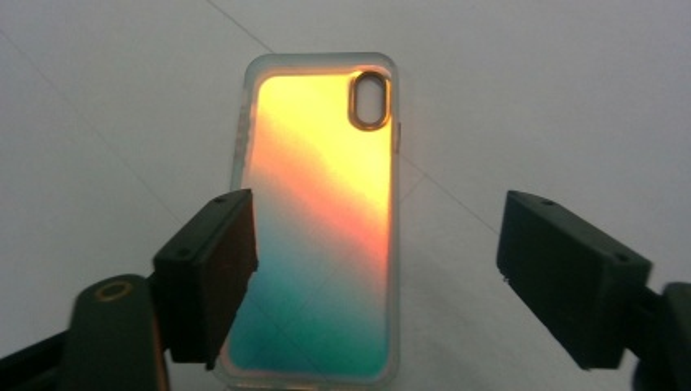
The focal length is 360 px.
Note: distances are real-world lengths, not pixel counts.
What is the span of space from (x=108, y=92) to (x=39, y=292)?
0.101 meters

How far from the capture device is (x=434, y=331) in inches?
5.65

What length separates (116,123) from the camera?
0.177m

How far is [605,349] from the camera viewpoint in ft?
0.224

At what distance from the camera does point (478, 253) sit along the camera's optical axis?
0.497ft

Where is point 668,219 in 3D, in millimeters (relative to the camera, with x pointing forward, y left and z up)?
(152, -140, -10)

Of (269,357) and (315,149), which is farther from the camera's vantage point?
(315,149)

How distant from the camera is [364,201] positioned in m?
0.160

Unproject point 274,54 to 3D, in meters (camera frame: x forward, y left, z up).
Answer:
(0.185, 0.037, 0.073)

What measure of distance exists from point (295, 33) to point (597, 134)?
157 millimetres

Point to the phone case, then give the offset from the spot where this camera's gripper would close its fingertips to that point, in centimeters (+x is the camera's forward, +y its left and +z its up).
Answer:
(321, 220), offset (4.6, 1.9, -0.5)

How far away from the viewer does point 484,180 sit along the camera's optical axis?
0.161 metres

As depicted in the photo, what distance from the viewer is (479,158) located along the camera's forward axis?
16.3 centimetres

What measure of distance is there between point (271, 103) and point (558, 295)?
0.146 meters

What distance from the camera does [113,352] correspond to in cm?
5.3
